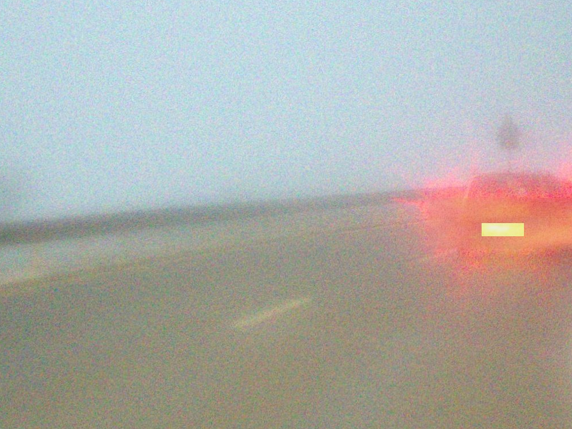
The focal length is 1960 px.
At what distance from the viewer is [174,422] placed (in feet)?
39.6

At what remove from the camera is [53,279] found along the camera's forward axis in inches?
952

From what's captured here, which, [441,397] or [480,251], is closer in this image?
[441,397]

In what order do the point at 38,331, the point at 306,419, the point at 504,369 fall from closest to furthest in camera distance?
the point at 306,419, the point at 504,369, the point at 38,331

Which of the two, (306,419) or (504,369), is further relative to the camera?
(504,369)

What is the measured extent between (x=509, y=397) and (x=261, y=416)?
6.58 feet

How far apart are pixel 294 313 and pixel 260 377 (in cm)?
570

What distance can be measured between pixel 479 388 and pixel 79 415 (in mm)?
3145

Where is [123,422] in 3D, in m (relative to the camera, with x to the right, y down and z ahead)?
(-0.96, 1.22, 11.59)

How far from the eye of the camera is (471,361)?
15665mm

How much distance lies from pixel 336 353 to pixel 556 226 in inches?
550

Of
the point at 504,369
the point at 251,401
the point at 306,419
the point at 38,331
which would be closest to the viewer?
the point at 306,419

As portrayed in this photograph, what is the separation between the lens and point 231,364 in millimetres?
14776

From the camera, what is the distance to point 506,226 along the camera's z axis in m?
29.8

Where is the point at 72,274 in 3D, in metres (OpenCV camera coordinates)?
(-2.75, 0.77, 25.36)

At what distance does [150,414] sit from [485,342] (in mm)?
5812

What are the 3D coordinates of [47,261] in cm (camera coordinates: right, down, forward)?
(-325, 64, 2678)

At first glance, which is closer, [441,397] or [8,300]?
[441,397]

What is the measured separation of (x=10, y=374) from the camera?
14.2 meters

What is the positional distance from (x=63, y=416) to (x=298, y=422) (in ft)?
4.69

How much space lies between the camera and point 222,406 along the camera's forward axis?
41.2ft

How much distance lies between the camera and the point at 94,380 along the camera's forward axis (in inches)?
552

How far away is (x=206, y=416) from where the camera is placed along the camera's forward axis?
40.0ft
